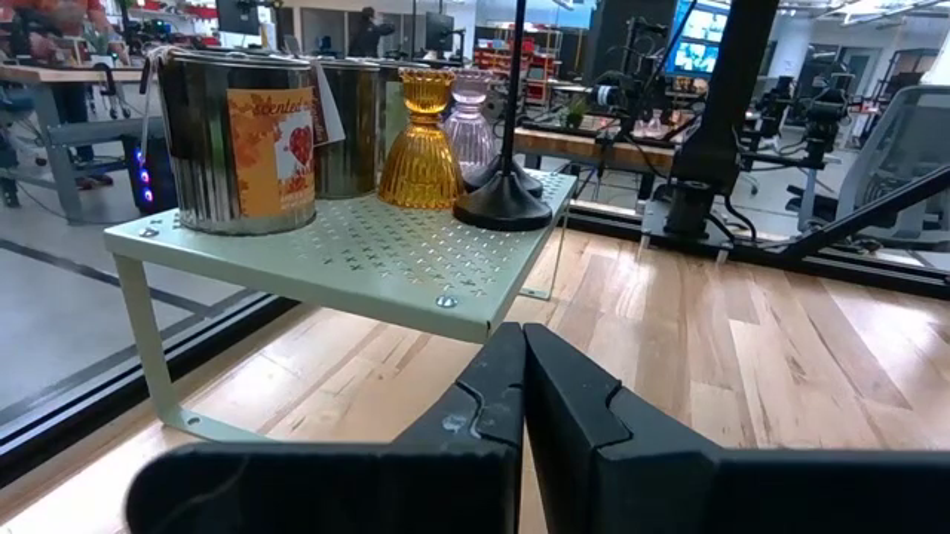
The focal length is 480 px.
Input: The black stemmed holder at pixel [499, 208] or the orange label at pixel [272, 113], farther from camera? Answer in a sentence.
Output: The black stemmed holder is further away.
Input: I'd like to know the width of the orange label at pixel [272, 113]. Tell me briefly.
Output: Around 4.3 cm across.
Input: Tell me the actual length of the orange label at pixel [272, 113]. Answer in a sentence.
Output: My estimate is 6.5 cm.
